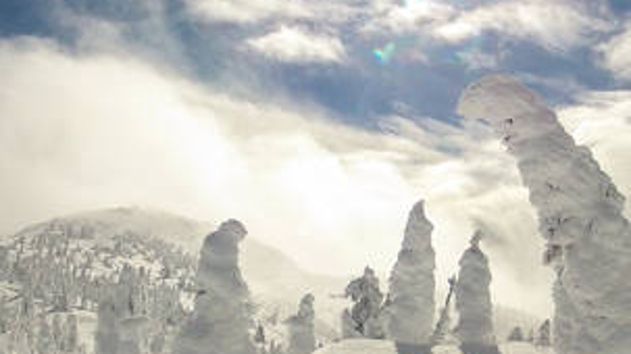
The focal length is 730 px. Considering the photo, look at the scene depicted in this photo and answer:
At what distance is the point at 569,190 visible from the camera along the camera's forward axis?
2220 cm

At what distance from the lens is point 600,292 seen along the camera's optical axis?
21.3 m

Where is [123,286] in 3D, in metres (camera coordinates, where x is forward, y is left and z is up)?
(49.27, 12.94, -7.48)

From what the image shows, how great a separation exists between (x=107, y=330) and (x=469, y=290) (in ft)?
82.5

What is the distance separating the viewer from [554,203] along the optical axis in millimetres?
22283

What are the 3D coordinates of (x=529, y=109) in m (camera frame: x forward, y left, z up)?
(22.58, -6.67, 2.07)

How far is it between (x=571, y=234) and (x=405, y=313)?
62.2ft

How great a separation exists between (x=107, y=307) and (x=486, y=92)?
35.5 meters

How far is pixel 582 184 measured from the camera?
2215 centimetres

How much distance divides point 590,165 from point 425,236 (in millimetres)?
19460

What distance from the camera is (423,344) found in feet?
114

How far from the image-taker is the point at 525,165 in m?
22.7

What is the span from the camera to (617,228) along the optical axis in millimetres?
21708

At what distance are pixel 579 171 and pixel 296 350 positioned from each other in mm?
34546

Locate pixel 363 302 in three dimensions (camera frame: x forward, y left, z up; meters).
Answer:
(51.92, -3.50, -9.17)

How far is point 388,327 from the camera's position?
40.0 m

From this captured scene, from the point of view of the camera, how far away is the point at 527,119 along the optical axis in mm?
22597
